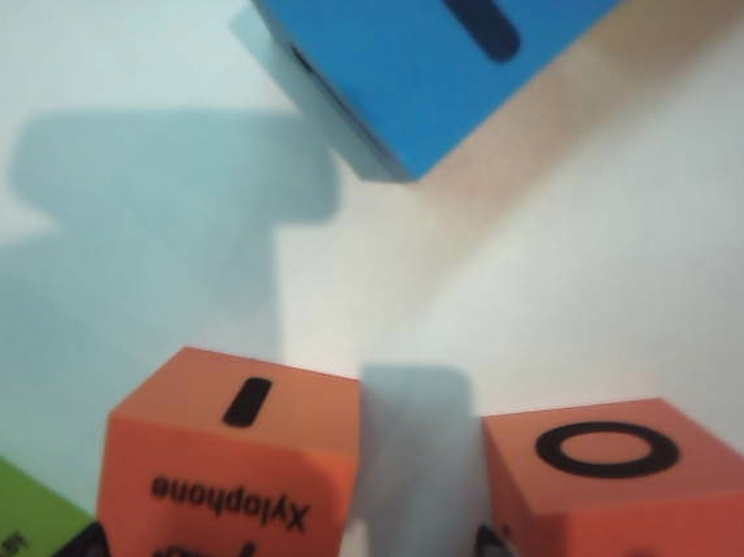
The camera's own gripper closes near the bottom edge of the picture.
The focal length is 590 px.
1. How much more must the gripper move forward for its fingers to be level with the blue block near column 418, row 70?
46 mm.
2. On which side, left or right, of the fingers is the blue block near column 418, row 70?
Right.
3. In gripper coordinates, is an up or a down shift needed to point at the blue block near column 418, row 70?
Up.
